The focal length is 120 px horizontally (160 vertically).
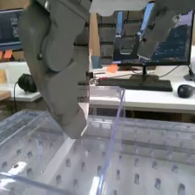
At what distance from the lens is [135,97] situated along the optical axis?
1.966 ft

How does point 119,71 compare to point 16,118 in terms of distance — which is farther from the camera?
point 119,71

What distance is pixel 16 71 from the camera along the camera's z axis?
1004 millimetres

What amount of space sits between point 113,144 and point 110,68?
856 mm

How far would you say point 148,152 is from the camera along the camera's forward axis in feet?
0.60

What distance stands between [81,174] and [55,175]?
0.04 metres

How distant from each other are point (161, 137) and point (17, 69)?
1144 mm

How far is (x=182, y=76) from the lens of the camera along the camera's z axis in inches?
35.16

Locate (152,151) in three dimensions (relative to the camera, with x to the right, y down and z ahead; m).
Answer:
(0.085, 0.064, 0.187)

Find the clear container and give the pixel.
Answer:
(114, 139)

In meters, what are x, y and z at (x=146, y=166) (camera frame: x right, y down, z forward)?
(0.066, 0.072, 0.163)

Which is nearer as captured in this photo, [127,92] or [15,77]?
[127,92]

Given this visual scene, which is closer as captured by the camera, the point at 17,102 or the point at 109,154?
the point at 109,154

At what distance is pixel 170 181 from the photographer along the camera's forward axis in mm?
143

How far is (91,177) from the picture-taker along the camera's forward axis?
0.15 metres

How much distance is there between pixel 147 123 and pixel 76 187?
0.18m

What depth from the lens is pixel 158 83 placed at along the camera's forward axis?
2.350 ft

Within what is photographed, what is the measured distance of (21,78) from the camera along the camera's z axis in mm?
771
